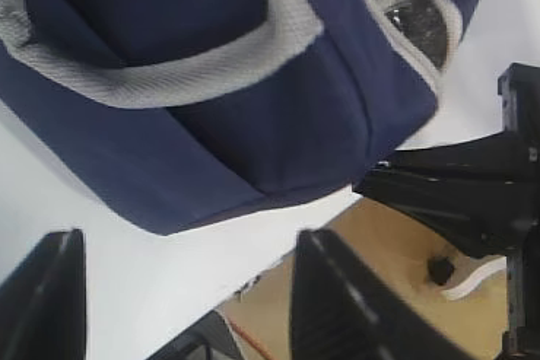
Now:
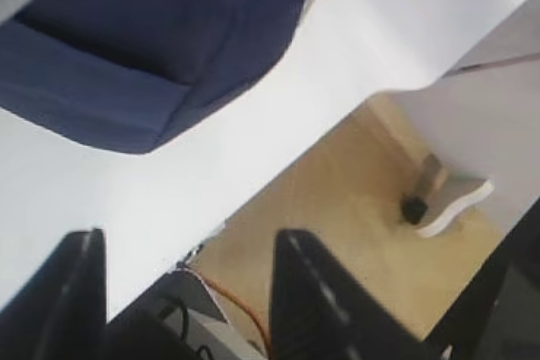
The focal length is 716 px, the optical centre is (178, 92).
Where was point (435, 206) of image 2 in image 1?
[463, 268]
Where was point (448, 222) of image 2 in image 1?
[474, 286]
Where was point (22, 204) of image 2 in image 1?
[98, 219]
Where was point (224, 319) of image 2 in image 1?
out of view
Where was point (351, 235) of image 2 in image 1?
hidden
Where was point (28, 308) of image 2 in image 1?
on the gripper
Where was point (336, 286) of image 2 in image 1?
on the gripper
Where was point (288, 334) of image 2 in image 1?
on the gripper
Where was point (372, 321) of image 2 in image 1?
on the gripper
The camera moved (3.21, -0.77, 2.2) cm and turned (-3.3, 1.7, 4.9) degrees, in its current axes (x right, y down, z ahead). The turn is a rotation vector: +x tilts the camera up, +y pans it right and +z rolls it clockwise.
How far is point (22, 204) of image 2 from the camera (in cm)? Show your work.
Match in image 1: (98, 219)
Lens distortion: small
Corrected for the turn = (98, 219) rotated by (3.3, -1.7, -4.9) degrees = (87, 184)
Parallax in x = 87 - 22 = 65 px
Pixels from centre = 87 - 178 = -91 px
Depth = (focal length × move right - pixels from centre × move ahead) / parallax = (716 × 3.21 - (-91) × 2.2) / 65 = (2298.36 - (-200.2)) / 65 = 2498.56 / 65 = 38.4 cm
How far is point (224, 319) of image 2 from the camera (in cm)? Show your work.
Match in image 1: out of view, so can't triangulate
Estimated depth ≈ 105.9 cm
